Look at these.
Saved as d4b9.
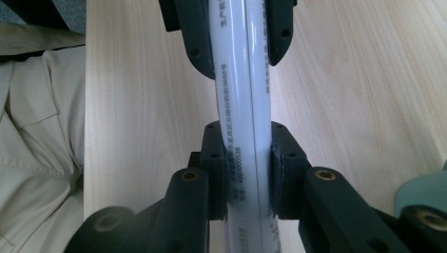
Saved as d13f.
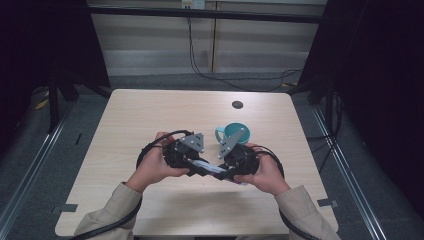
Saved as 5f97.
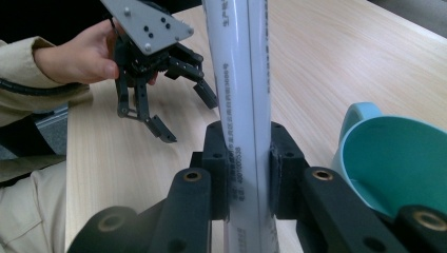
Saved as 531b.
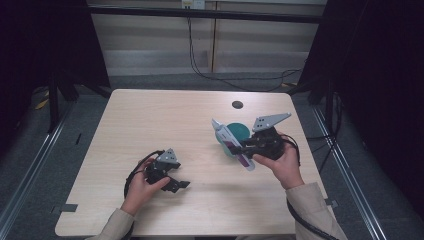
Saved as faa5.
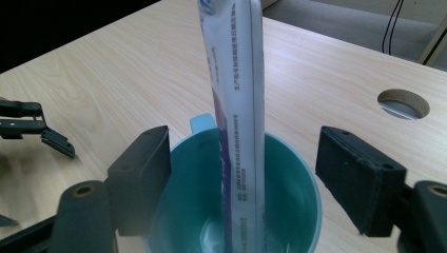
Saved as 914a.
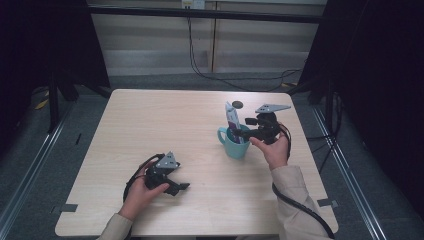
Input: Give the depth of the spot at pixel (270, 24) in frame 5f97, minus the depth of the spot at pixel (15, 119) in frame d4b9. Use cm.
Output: 17.7cm
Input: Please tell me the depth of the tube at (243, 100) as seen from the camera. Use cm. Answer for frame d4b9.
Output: 7.5cm
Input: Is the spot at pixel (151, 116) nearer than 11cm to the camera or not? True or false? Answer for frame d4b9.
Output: false
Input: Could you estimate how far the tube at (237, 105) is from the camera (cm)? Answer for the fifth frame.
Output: 9.7cm
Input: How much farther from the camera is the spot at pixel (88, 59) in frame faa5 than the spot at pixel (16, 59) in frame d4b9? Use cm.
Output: 12.1cm
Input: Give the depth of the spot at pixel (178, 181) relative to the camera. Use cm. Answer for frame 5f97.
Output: 6.8cm
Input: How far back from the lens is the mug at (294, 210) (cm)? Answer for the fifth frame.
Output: 13.8cm
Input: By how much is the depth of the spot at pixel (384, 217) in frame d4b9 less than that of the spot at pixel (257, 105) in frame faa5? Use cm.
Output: 3.5cm
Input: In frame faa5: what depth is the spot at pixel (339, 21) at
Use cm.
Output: 165.2cm
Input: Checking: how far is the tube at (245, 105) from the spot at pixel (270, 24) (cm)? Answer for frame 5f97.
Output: 43.6cm
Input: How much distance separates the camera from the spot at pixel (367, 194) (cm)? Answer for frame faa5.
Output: 6.8cm
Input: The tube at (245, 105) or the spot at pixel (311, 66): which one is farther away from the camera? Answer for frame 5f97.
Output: the spot at pixel (311, 66)
